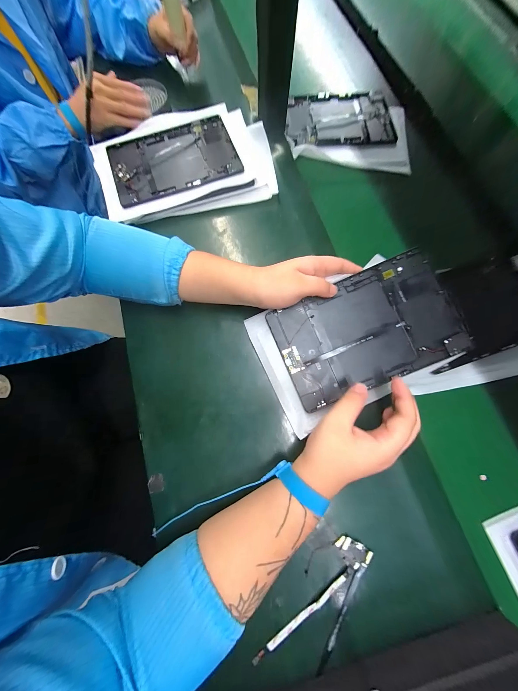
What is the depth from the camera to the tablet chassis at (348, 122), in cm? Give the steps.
Edge pixels: (285, 124), (392, 120)
Actual size across the line of sight ≈ 23.2 cm
Apparent size = √((392 − 285)² + (124 − 120)²) = 107 px
Focal length ≈ 220 px
Distance = focal length × actual size / apparent size = 220 × 23.2 / 107 = 47.7 cm
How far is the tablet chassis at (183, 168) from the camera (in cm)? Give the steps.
Edge pixels: (113, 179), (233, 144)
Actual size across the line of sight ≈ 24.3 cm
Apparent size = √((233 − 113)² + (179 − 144)²) = 125 px
Distance = focal length × actual size / apparent size = 220 × 24.3 / 125 = 42.8 cm
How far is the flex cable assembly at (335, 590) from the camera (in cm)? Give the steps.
Edge pixels: (344, 534), (254, 666)
Actual size across the line of sight ≈ 19.6 cm
Apparent size = √((344 − 254)² + (666 − 534)²) = 160 px
Distance = focal length × actual size / apparent size = 220 × 19.6 / 160 = 26.9 cm
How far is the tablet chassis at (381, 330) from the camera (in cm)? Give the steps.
Edge pixels: (284, 365), (448, 295)
Actual size across the line of sight ≈ 25.2 cm
Apparent size = √((448 − 284)² + (365 − 295)²) = 178 px
Distance = focal length × actual size / apparent size = 220 × 25.2 / 178 = 31.1 cm
